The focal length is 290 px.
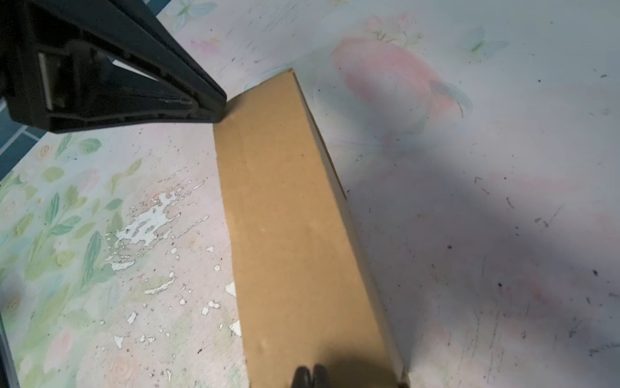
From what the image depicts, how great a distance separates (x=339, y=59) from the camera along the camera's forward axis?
14.73 inches

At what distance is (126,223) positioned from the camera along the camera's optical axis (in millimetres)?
369

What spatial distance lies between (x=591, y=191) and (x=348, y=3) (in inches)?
13.36

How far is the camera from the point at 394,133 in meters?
0.308

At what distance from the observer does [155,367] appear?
0.914ft

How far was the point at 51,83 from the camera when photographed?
12.2 centimetres

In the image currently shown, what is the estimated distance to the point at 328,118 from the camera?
13.45 inches

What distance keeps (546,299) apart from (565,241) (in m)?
0.046

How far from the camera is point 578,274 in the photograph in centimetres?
21.3

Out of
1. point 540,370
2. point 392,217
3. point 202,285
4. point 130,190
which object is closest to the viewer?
point 540,370

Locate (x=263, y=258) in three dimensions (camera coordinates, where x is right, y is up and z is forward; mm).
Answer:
(-19, -25, 118)

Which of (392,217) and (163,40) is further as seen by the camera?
(392,217)

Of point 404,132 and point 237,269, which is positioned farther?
point 404,132

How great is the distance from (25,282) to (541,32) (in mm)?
669

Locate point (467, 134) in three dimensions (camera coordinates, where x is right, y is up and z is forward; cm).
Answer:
(14.8, 5.2, 28.4)

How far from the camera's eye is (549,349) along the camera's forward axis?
0.200 metres

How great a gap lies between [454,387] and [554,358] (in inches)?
2.70

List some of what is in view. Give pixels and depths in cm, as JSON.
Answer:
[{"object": "box", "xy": [289, 234], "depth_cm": 12.0}]
